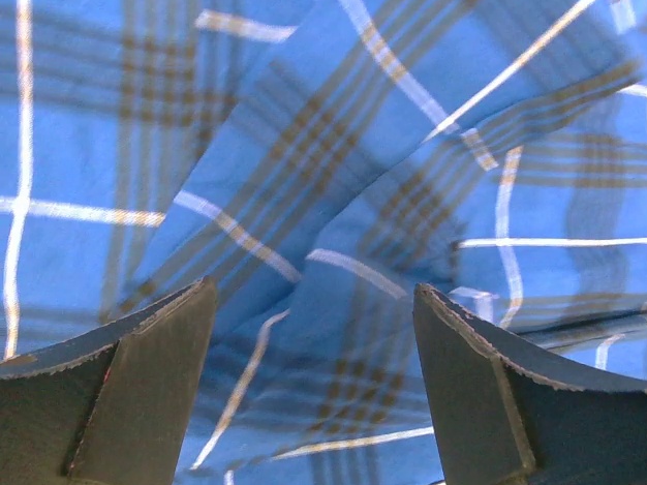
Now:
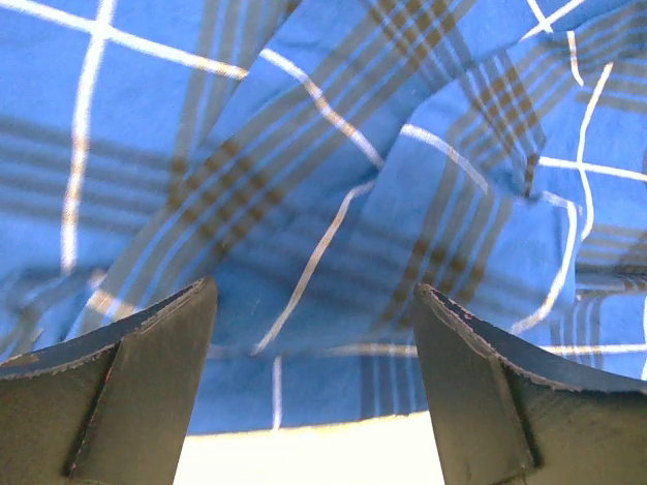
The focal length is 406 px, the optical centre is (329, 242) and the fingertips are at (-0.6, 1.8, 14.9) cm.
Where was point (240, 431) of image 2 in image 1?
out of view
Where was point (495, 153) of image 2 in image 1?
[409, 254]
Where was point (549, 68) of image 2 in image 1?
[456, 163]
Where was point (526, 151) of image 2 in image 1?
[445, 240]
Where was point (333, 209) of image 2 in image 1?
[252, 339]
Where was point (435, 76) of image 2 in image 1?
[341, 193]
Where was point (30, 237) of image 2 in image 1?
out of view
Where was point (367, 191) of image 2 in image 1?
[284, 318]
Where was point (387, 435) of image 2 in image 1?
out of view
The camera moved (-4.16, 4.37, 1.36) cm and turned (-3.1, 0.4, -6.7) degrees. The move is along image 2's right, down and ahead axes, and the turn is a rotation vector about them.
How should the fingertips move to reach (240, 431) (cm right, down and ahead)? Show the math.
Same point in image 1: out of view, so can't triangulate
Depth by eye ~ 19.8 cm
Right of the camera = (x - centre x) * depth / focal length = (240 - 329) * 19.8 / 406 = -4.3 cm
Down from the camera = (y - centre y) * depth / focal length = (431 - 242) * 19.8 / 406 = 9.2 cm
Offset = (right, down, depth) - fingertips = (-4.3, 9.2, 19.8) - (-0.6, 1.8, 14.9) = (-3.7, 7.4, 4.9) cm
Between the fingers? no
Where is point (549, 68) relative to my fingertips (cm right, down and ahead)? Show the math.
Same point in image 1: (456, 163)
Lens distortion: small
Corrected for the turn = (456, 163) rotated by (3.1, -0.4, 6.7) degrees = (464, 156)
Shift in y = 156 - 68 = 88 px
Pixels from centre = 156 - 242 = -86 px
Depth = (focal length * move down - pixels from centre * move ahead) / shift = (406 * 4.37 - (-86) * 1.36) / 88 = (1774.22 - (-116.96)) / 88 = 1891.18 / 88 = 21.5 cm
Right of the camera ~ 11.8 cm
Down from the camera ~ -9.3 cm
Offset = (right, down, depth) - fingertips = (11.8, -9.3, 21.5) - (-0.6, 1.8, 14.9) = (12.4, -11.1, 6.6) cm
Between the fingers? no
